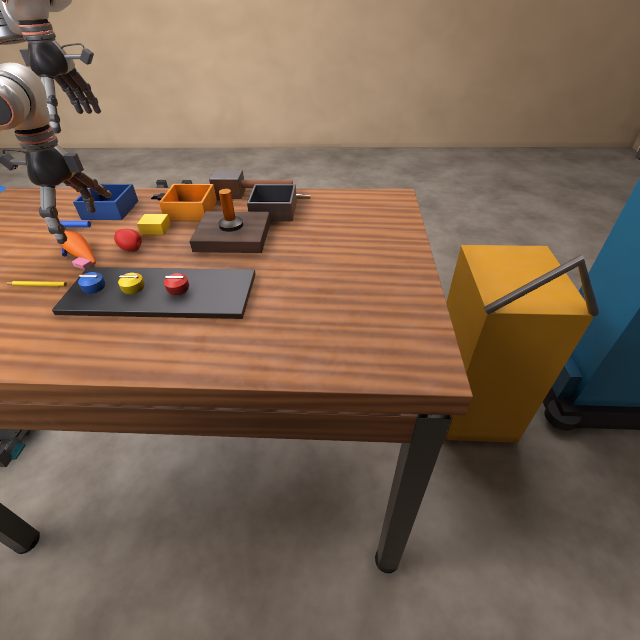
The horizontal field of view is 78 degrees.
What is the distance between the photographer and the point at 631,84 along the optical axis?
321.9 centimetres

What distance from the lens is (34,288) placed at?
81.1 centimetres

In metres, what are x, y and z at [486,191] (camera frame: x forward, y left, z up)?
(2.940, -1.236, 0.954)

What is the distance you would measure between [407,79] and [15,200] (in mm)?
3146

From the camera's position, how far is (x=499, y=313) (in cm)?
102.6

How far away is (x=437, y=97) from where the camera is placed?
3353 mm

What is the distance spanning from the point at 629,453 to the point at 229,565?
4.582 feet

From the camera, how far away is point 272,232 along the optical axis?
958 millimetres

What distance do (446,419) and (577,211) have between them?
273.2 centimetres

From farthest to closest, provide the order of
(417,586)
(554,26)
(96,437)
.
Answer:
(554,26), (96,437), (417,586)

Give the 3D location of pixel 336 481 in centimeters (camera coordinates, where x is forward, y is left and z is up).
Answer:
(134.0, -5.6, -54.6)

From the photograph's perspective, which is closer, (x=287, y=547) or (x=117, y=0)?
(x=287, y=547)

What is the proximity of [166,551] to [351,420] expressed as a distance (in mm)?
922

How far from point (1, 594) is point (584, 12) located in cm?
455.1

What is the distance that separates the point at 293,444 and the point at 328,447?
5.04 inches

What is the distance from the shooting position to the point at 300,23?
306.0 centimetres

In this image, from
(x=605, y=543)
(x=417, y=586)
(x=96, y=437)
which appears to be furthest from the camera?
(x=96, y=437)

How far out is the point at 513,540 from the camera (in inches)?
47.06

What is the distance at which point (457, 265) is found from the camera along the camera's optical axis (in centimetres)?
130.3

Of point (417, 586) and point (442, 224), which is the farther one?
point (442, 224)

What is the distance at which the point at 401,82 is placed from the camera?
129.63 inches

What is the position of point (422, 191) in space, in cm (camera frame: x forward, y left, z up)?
(296.1, -76.6, 96.0)

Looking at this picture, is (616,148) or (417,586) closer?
(417,586)
